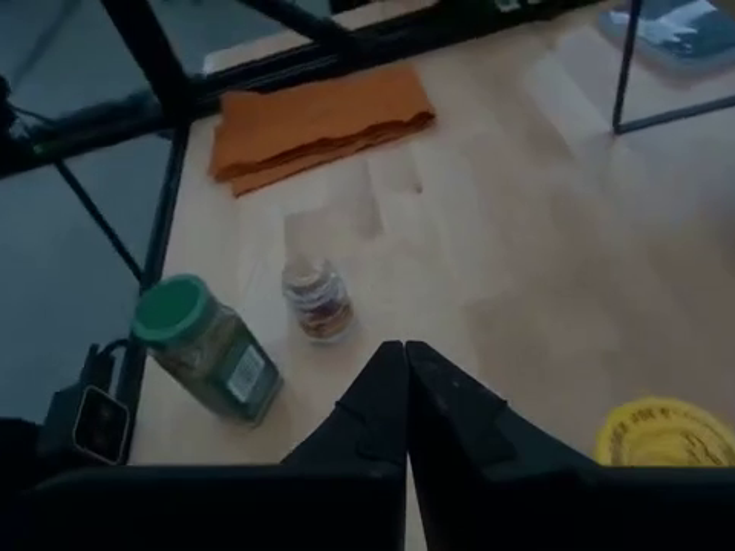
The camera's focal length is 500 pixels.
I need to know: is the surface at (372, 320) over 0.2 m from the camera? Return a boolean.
True
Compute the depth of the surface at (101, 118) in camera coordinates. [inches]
It's about 25.7 in away.
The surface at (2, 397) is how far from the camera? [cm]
About 137.5 cm from the camera.
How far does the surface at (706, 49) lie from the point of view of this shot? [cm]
It's roughly 46.5 cm from the lens.
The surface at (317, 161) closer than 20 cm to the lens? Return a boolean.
False
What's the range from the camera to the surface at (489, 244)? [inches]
15.2 in, roughly.
